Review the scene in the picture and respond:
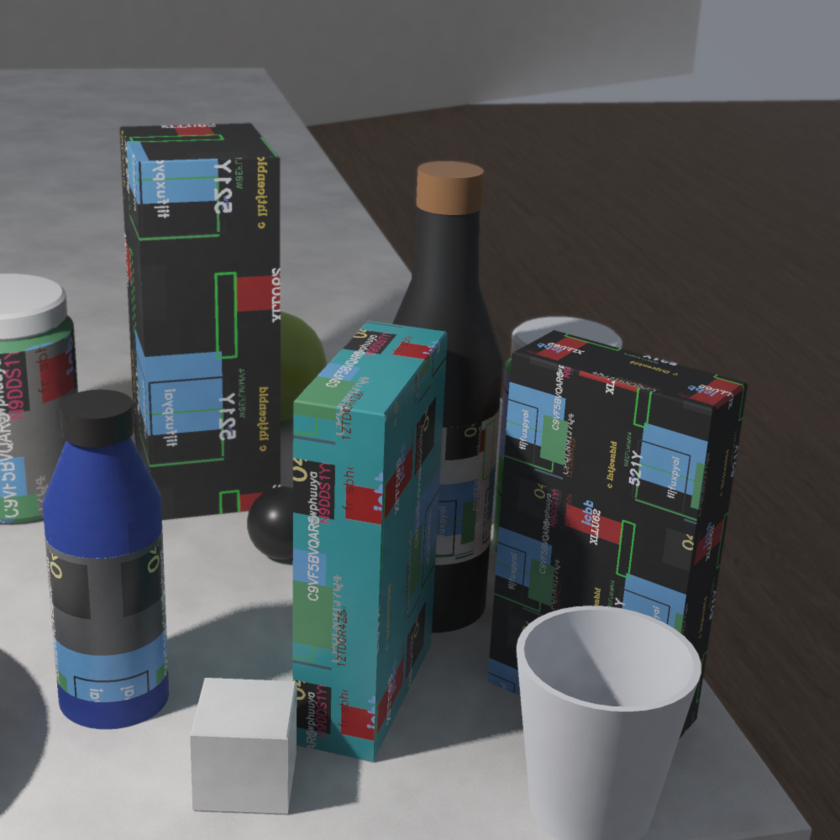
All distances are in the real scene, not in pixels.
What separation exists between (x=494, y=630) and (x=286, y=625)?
0.115 metres

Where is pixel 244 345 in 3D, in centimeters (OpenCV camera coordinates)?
(-9.7, -4.1, 77.0)

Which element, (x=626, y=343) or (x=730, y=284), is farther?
(x=730, y=284)

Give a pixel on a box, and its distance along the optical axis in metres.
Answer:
(204, 312), 0.755 metres

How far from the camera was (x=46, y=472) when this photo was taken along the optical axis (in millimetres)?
781

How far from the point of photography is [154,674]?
629 mm

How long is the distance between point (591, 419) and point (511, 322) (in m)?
2.654

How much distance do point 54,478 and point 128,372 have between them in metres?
0.408

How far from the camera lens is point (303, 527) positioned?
0.573 meters

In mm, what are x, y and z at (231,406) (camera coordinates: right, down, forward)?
(-106, -7, 784)

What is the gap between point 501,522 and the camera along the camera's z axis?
24.92 inches

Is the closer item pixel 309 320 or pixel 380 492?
pixel 380 492

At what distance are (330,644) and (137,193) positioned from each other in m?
0.268

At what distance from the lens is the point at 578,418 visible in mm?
590

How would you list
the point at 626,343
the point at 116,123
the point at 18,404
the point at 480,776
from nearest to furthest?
the point at 480,776 → the point at 18,404 → the point at 116,123 → the point at 626,343

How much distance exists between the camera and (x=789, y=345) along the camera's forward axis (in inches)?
124.75

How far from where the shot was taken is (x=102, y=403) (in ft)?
1.925

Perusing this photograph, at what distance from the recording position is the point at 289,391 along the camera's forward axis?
89.1 centimetres
